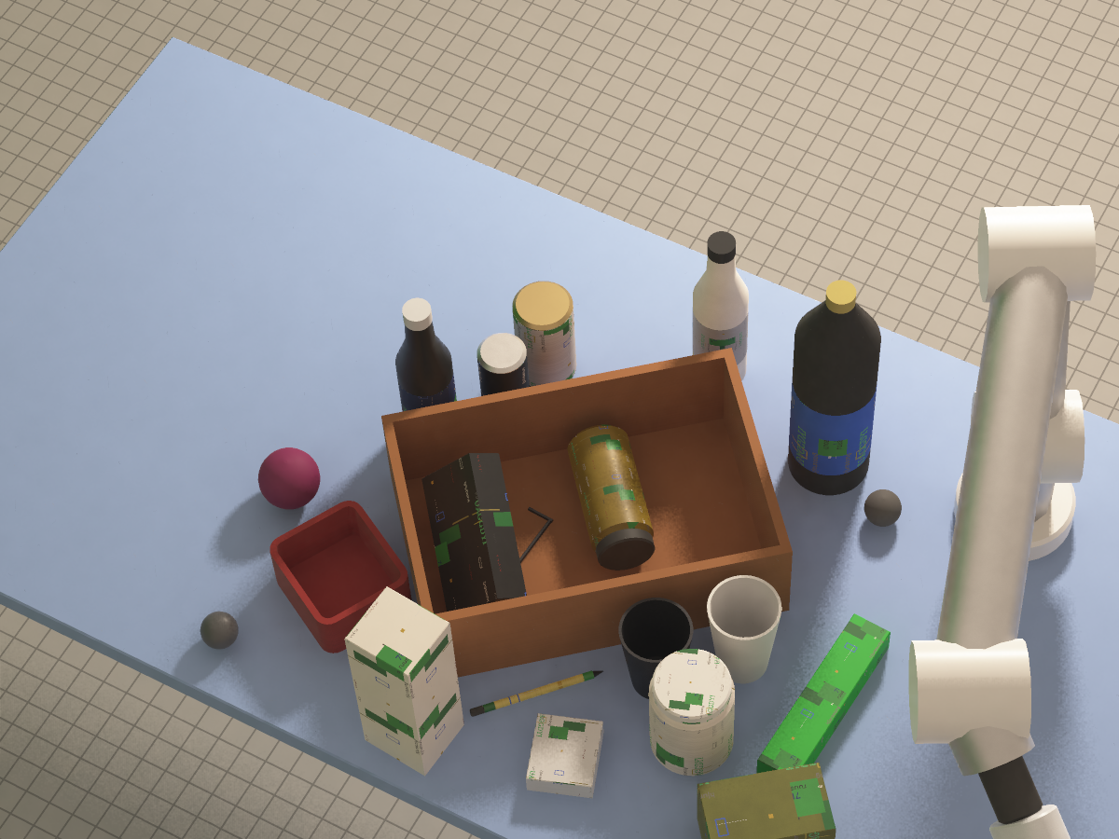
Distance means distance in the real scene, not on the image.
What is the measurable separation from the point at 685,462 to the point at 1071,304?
1193 millimetres

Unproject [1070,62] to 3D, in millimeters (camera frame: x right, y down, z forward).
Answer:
(779, -544, 4376)

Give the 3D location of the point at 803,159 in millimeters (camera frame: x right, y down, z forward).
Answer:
(365, -388, 4291)

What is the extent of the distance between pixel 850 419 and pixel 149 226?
88.4 centimetres

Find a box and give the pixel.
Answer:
(564, 755)

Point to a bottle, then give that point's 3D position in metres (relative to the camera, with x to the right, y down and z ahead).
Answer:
(422, 361), at (-0.143, -0.061, 3.006)

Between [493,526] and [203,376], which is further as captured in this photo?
[203,376]

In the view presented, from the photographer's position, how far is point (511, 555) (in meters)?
2.960

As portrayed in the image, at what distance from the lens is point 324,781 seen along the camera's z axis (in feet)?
12.296

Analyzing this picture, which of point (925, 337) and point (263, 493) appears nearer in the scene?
point (263, 493)

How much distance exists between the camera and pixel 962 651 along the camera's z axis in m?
2.664

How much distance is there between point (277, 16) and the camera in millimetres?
4488

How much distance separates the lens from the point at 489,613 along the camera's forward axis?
2890 mm

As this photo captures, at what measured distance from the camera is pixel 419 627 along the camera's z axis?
277.3 cm

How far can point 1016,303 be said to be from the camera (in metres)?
2.794

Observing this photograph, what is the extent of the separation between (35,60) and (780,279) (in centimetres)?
122.2

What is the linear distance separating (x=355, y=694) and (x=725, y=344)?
57.3 cm

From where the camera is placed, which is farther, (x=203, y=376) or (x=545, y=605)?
(x=203, y=376)

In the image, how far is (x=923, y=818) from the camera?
2.876m
